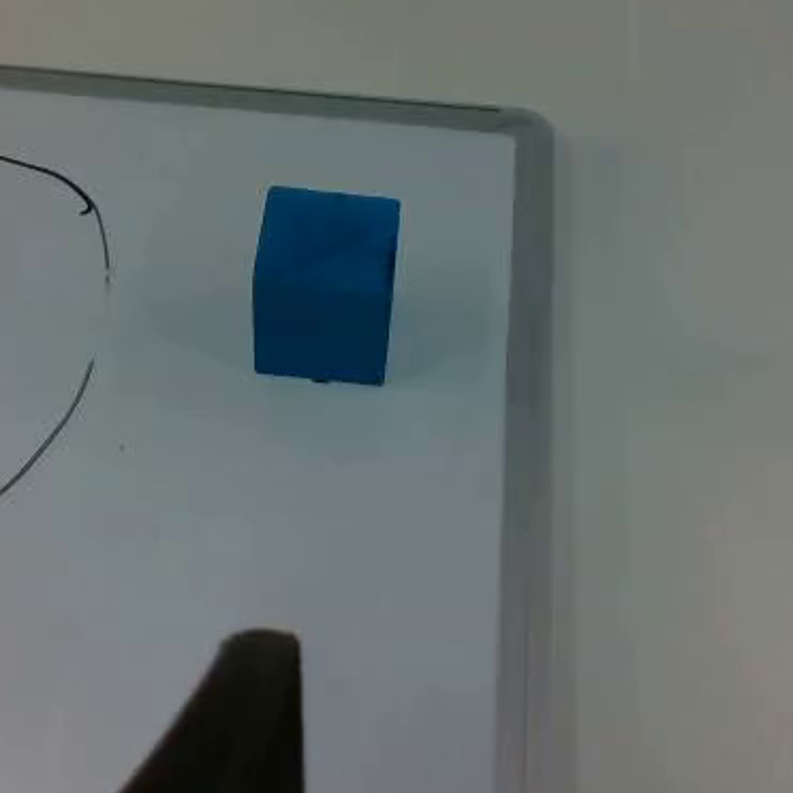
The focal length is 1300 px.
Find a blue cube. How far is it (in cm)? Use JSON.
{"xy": [328, 285], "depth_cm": 44.3}
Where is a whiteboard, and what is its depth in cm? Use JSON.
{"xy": [526, 467], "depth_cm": 45.9}
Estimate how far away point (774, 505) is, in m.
0.454
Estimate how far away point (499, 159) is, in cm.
56.7
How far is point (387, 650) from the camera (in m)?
0.410
